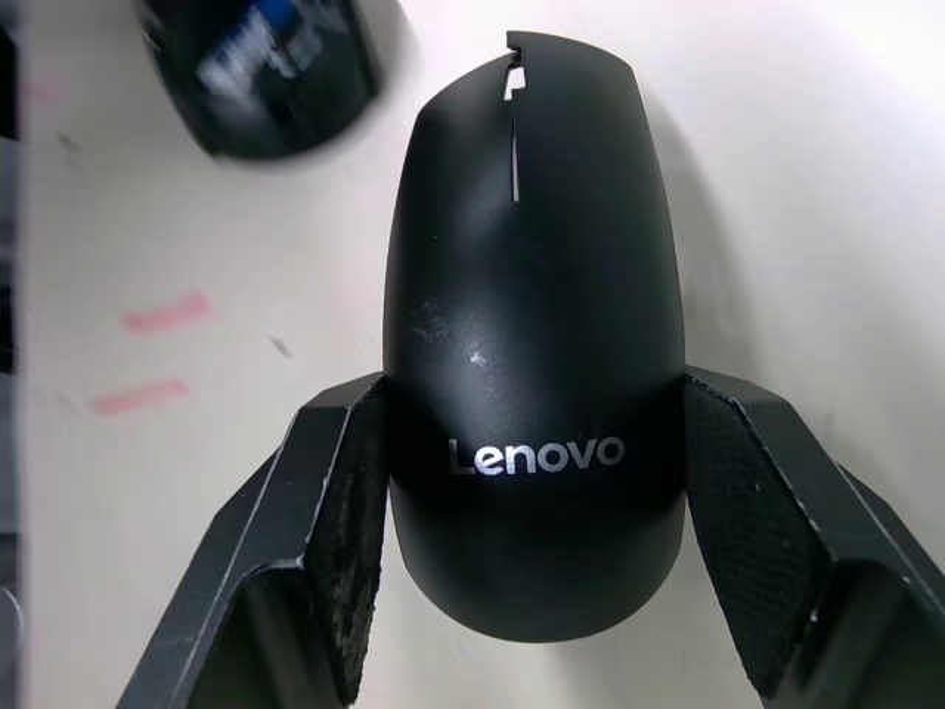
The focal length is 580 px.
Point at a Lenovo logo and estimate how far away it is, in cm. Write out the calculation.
Location: (520, 458)
Edges: (451, 458), (623, 456)
Size in the image = √((623 - 451)² + (458 - 456)²) = 172 px
True size ≈ 2.5 cm
Depth = focal length · true size / size in the image = 580 · 2.5 / 172 = 8.4 cm
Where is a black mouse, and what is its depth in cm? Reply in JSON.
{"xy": [536, 347], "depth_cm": 8.5}
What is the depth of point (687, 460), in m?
0.088
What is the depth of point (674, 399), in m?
0.089
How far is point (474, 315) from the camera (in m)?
0.088
